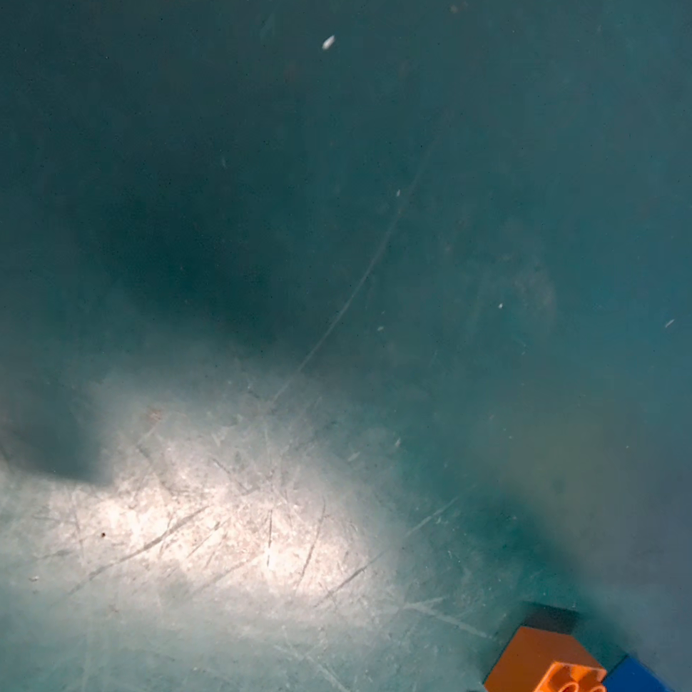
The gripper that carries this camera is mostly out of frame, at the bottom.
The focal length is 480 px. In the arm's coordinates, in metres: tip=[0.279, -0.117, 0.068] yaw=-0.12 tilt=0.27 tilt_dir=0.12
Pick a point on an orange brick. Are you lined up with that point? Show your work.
Orange brick: pixel (542, 684)
Where the gripper would land: (228, 527)
Error right in the picture ≈ 0.114 m
Error up in the picture ≈ -0.075 m
Picture right, in the arm's axes = (cos(yaw), sin(yaw)) = (cos(-0.12), sin(-0.12)) = (0.993, -0.120)
Picture up, in the arm's axes = (-sin(yaw), cos(yaw)) = (0.120, 0.993)
Move = error right × picture right + error up × picture up = 0.114 × (0.993, -0.120) + (-0.075) × (0.120, 0.993) = (0.104, -0.088) m
Target = tip + move = (0.279, -0.117) + (0.104, -0.088) = (0.383, -0.205) m
Distance to move = √(0.104² + (-0.088)²) = 0.136 m
Lined up (within 0.02 m)? 0.136 ≥ 0.02, so no
